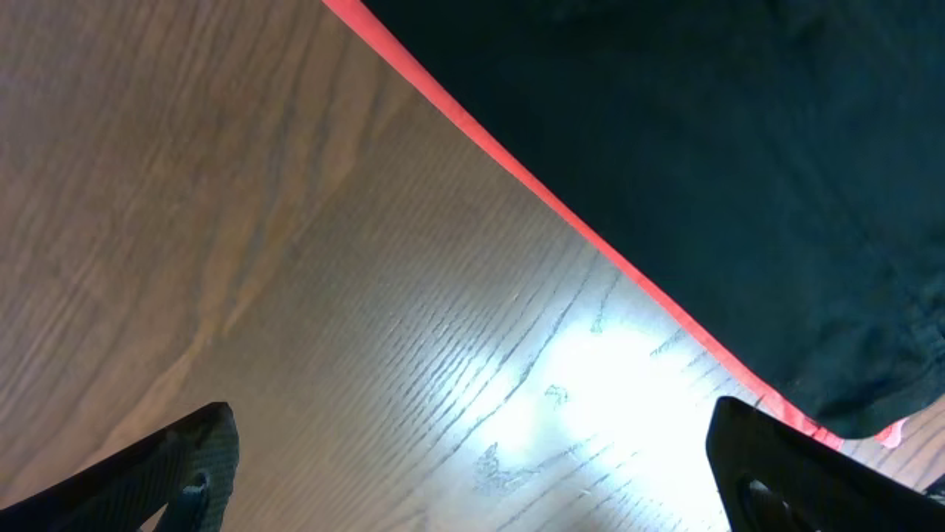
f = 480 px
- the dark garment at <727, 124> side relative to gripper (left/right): right
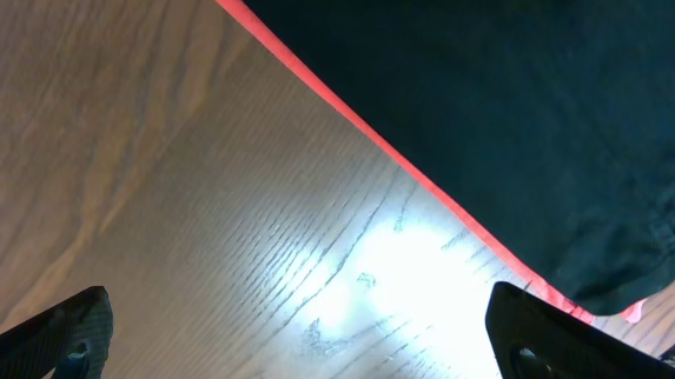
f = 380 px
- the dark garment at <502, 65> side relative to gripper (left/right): right
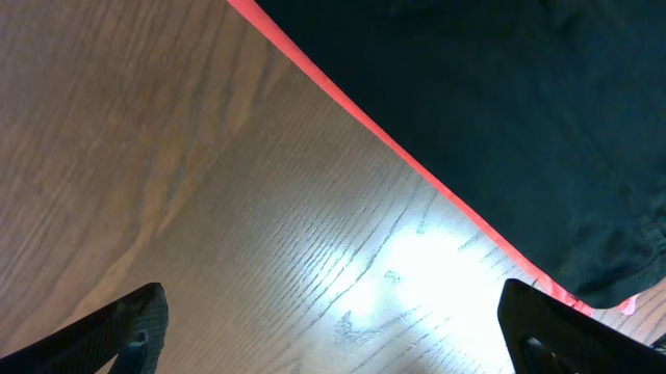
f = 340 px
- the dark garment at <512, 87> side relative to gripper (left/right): right
